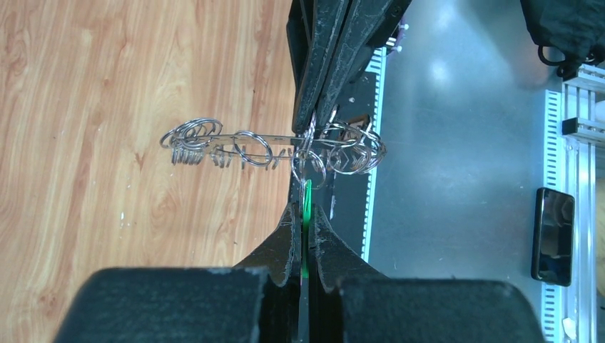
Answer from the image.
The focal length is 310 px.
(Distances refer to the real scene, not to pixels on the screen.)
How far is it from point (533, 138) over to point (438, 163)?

215 millimetres

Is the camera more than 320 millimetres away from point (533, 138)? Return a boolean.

true

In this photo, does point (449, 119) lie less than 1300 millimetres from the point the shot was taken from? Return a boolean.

true

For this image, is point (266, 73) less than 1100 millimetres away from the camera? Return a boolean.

true

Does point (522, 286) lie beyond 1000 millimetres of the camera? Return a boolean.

false

